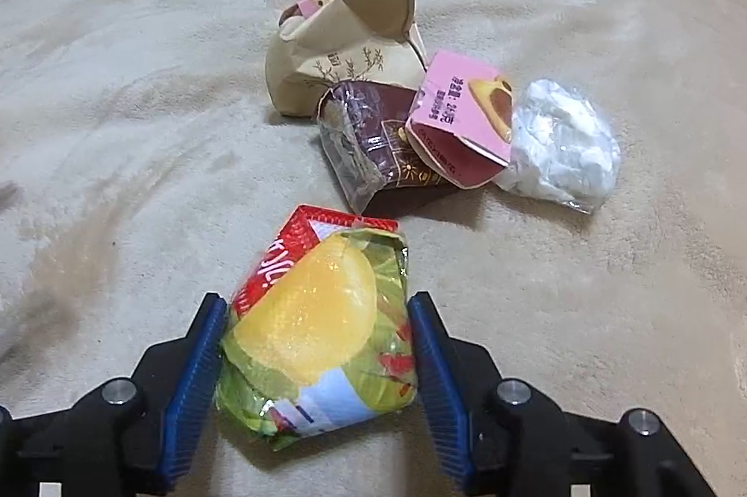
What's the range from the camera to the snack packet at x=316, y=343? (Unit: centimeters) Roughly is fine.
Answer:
10
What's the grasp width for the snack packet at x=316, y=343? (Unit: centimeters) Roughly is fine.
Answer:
5
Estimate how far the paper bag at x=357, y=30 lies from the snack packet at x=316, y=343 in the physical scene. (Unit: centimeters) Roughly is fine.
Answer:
16
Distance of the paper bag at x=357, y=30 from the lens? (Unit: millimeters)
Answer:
213
